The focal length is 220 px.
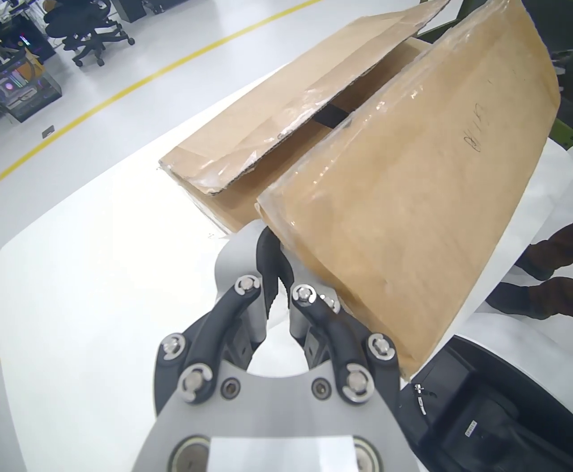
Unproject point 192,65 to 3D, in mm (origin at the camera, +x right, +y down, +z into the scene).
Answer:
(-725, -1462, 1712)

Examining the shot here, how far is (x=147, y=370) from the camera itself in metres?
0.27

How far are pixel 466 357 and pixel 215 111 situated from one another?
86.9 cm

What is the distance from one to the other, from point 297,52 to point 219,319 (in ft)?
7.11

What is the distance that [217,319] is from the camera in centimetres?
7.6

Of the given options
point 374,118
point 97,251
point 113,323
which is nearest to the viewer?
point 374,118

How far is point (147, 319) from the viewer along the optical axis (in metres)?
0.30

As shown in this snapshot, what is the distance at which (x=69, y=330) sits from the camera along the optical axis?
30.3 centimetres

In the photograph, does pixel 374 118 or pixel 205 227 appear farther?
pixel 205 227

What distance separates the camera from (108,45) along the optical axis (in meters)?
2.14

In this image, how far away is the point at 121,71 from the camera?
6.000ft

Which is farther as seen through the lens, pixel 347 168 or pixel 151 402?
pixel 151 402

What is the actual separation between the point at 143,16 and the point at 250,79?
2387mm

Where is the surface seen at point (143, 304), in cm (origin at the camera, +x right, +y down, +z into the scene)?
(-19.8, 9.7, 30.7)

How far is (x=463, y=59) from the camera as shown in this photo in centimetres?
12.2

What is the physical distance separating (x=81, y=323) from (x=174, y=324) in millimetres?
156

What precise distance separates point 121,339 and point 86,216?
0.811 ft

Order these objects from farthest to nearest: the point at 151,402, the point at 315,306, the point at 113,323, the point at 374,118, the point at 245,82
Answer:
the point at 245,82, the point at 113,323, the point at 151,402, the point at 374,118, the point at 315,306

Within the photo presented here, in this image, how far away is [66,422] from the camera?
9.95 inches

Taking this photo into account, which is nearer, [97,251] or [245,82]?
[97,251]

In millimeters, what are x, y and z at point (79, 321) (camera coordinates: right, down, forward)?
(-305, 126, 307)

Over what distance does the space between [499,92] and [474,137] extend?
0.06 m

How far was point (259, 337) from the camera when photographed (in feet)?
0.31
